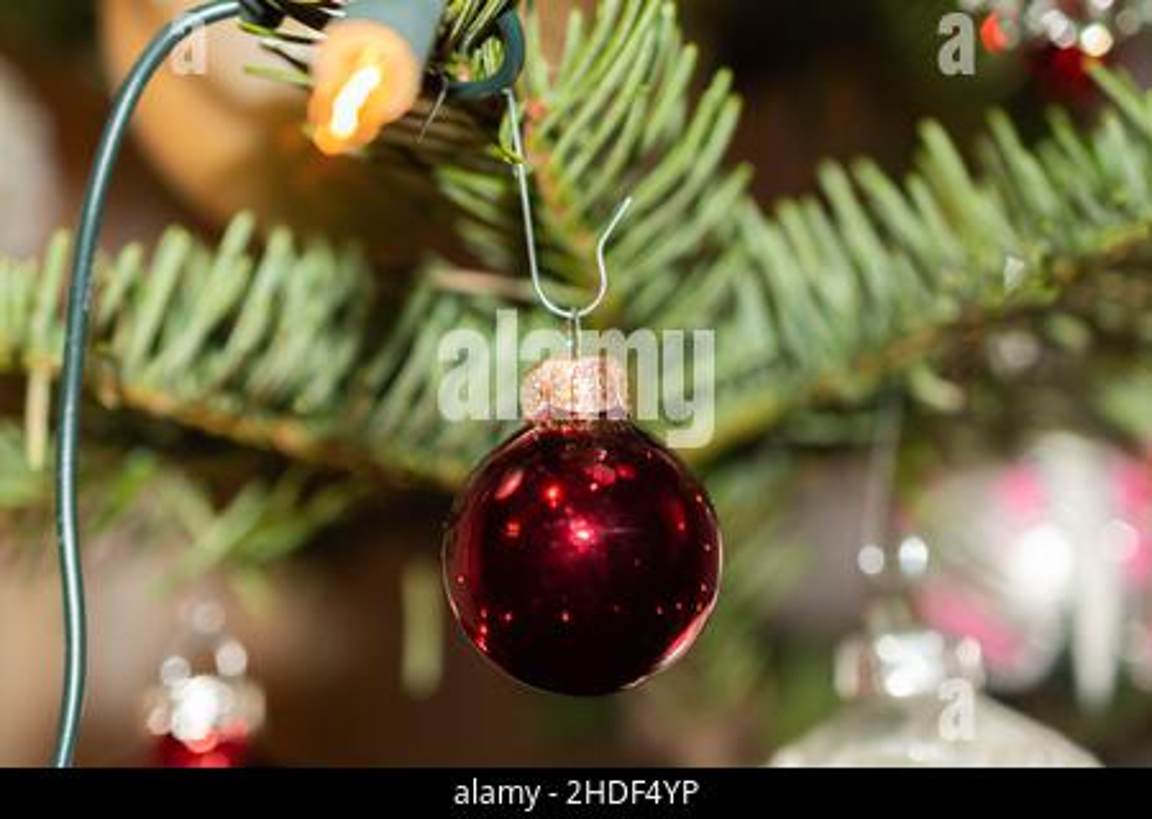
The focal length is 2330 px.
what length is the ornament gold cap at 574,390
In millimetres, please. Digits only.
13

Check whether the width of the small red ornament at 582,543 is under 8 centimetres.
Yes.

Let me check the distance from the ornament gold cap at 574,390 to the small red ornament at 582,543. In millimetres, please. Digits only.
28

